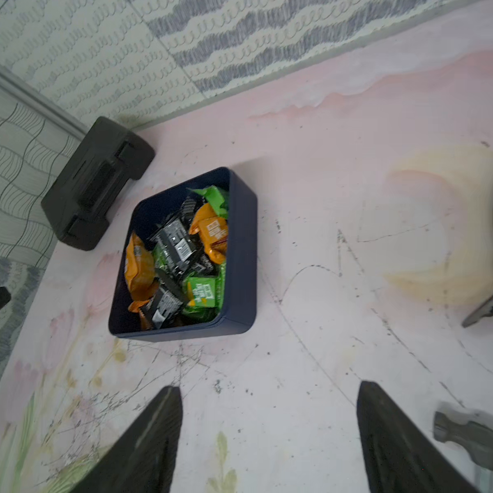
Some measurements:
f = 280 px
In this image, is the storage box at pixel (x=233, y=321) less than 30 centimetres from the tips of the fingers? Yes.
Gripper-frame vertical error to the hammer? 10.5 centimetres down.
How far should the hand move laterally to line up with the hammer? 14.3 centimetres right.
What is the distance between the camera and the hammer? Approximately 18.4 centimetres.
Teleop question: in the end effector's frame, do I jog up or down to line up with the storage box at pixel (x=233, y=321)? Down.
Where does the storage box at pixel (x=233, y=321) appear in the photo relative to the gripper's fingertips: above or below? Above.
